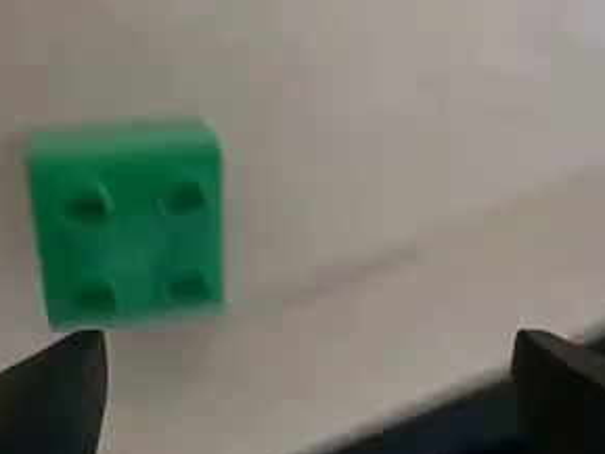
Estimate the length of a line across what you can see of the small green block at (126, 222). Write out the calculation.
Real size ~ 3.3 cm
Edge pixels: (36, 230), (220, 214)
Apparent size = sqrt((220 - 36)**2 + (230 - 214)**2) = 185 px
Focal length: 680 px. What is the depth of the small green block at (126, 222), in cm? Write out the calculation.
Distance from the camera = focal length * real size / apparent size = 680 * 3.3 / 185 = 12.1 cm
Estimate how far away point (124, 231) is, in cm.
12.3
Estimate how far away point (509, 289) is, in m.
0.184
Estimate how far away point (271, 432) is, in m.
0.181
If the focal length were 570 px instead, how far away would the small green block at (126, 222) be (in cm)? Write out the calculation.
Distance from the camera = focal length * real size / apparent size = 570 * 3.3 / 185 = 10.2 cm
